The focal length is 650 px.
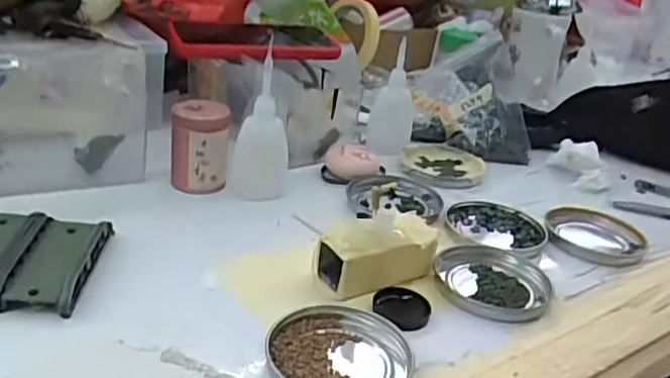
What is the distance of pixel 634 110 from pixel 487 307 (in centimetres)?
44.5

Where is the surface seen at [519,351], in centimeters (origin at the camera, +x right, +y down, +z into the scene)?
(10.9, 9.6, 38.5)

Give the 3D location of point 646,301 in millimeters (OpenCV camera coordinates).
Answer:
(213, 77, 445)

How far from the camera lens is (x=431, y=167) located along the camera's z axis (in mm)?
631

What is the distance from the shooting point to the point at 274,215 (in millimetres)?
498

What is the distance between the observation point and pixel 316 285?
425 mm

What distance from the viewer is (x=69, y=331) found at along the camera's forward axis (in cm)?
35.8

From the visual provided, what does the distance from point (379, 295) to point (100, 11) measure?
393 mm

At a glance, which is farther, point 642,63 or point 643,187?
point 642,63

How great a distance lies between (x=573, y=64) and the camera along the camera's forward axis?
97.3cm

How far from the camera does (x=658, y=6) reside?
1.218 meters

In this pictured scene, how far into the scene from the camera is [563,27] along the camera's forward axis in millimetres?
863

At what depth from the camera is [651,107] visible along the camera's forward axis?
744mm

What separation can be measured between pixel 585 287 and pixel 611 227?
0.360 feet

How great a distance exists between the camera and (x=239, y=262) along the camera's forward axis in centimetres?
41.4

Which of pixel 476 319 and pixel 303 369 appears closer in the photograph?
pixel 303 369

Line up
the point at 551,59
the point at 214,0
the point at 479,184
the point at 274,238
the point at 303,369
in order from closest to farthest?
the point at 303,369 < the point at 274,238 < the point at 479,184 < the point at 214,0 < the point at 551,59

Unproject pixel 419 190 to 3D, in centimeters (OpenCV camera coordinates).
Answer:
(7.4, 0.1, 56.7)

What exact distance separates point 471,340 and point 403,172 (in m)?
0.236

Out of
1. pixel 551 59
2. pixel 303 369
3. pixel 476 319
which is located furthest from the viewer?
pixel 551 59

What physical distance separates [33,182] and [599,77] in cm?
91.6

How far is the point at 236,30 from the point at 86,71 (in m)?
0.229

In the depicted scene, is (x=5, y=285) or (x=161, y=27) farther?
(x=161, y=27)
